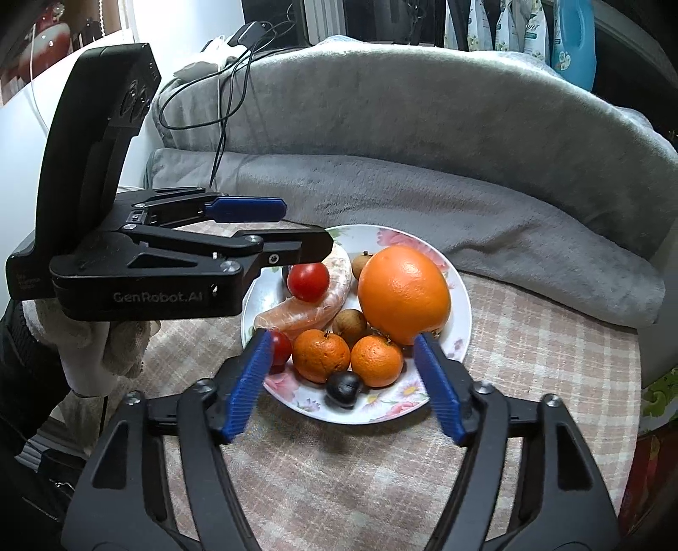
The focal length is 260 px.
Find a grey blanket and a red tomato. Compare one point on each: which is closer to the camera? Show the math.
Grey blanket: pixel (466, 148), depth ≈ 21.2 cm
Red tomato: pixel (308, 282), depth ≈ 19.0 cm
Depths: 19.0 < 21.2
Answer: red tomato
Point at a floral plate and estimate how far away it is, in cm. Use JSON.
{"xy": [460, 297], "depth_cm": 19.0}
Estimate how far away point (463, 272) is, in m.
0.246
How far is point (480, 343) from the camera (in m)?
0.195
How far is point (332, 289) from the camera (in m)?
0.209
